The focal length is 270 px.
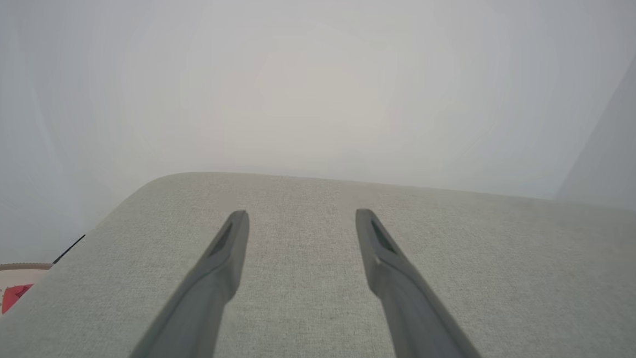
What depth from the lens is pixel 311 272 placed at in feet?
0.937

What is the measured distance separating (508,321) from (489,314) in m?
0.017

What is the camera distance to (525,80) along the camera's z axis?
24.08 inches

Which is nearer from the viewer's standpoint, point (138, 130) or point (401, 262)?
point (401, 262)

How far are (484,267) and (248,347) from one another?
258 millimetres

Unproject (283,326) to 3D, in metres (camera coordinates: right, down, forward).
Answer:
(-0.030, 0.128, 0.236)

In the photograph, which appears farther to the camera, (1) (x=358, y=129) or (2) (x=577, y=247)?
(1) (x=358, y=129)

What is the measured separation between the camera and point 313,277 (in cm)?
28.0

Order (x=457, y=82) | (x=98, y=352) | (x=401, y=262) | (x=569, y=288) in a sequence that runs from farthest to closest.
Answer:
1. (x=457, y=82)
2. (x=569, y=288)
3. (x=98, y=352)
4. (x=401, y=262)

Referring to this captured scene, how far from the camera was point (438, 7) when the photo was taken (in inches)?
20.82

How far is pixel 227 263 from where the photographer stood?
0.274ft

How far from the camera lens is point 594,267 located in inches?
12.46

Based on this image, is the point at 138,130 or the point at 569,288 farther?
the point at 138,130

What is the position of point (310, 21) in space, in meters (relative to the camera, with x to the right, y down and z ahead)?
(-0.015, -0.317, 0.533)

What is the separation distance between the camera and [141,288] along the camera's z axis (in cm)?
26.0

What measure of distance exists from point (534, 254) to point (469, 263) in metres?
0.092

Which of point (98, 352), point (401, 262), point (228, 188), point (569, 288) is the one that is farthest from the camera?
point (228, 188)

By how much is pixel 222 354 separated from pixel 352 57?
55.9cm

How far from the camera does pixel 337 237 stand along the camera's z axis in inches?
13.05

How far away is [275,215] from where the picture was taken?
364 mm

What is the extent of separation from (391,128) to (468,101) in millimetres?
182

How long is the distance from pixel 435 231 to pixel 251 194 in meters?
0.260

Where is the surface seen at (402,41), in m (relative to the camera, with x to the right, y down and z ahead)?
(0.176, -0.286, 0.561)
